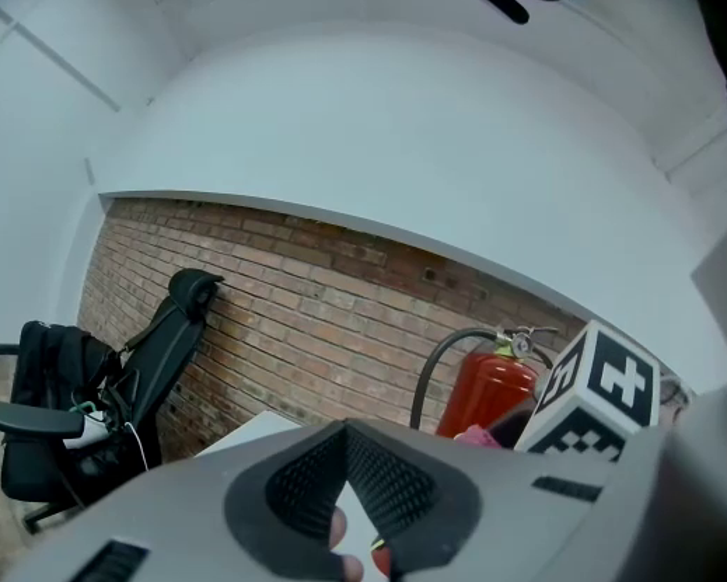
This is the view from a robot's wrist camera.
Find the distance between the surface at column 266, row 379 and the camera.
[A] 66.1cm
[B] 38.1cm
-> [A]
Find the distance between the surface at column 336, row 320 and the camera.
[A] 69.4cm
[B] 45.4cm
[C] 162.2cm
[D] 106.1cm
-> [A]
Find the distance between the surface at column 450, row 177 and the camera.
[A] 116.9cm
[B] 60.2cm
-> [B]
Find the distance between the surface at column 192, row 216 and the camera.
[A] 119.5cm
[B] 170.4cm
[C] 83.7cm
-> [C]
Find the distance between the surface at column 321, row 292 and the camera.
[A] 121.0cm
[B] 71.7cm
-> [B]
